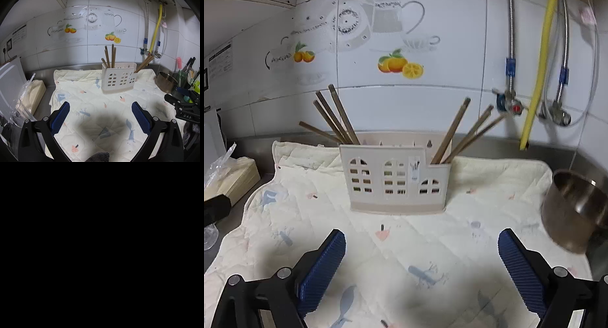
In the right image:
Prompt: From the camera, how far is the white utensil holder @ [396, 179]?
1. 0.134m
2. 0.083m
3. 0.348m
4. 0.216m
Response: 3

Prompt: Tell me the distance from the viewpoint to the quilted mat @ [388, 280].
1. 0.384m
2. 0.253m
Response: 2

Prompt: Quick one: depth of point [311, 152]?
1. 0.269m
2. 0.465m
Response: 2

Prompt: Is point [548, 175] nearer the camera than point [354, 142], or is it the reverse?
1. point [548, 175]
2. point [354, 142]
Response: 2

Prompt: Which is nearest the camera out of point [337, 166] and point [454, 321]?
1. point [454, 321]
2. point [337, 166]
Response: 1

